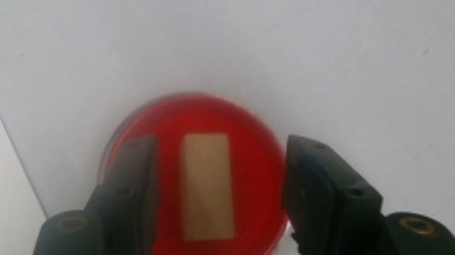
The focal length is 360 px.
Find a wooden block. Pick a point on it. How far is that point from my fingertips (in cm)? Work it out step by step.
Where the fingertips would meet: at (221, 182), depth ≈ 11.2 cm
Wooden block: at (207, 187), depth ≈ 11.9 cm
Forward = object depth - fingertip depth = 11.9 - 11.2 = 0.7 cm
Right of the fingertips ≈ -0.4 cm
Down from the fingertips ≈ 0.2 cm
Total distance = √(forward² + right² + down²) = √(0.7² + (-0.4)² + 0.2²) = 0.8 cm
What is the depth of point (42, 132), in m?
0.152
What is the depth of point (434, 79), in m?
0.190
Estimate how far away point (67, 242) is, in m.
0.068
